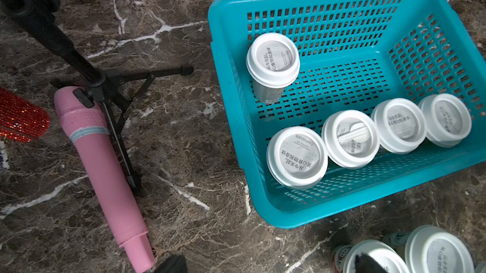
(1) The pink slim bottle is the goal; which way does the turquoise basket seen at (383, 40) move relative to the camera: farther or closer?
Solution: closer
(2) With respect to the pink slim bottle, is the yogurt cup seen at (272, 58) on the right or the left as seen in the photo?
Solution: right
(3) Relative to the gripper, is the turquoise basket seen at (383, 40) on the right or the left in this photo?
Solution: right
